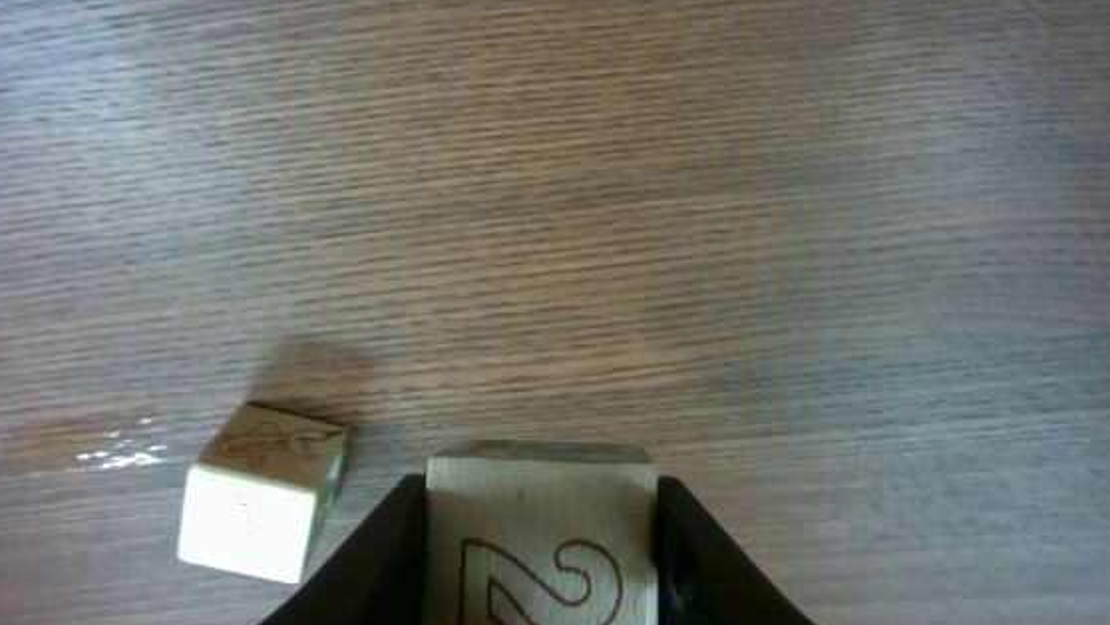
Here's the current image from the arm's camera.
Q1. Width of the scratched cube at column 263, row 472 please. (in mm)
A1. That'd be about 33 mm.

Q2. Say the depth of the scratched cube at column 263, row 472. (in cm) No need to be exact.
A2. 15 cm.

